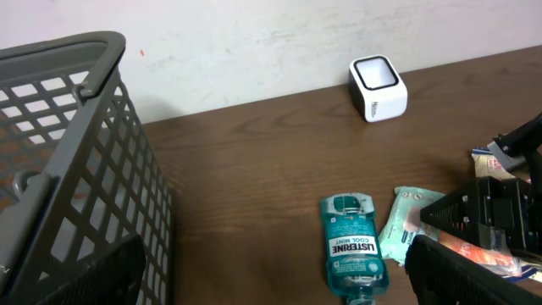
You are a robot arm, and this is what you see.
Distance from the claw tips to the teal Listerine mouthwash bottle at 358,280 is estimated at 26.5 cm.
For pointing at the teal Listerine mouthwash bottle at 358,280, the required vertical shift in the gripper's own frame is down.
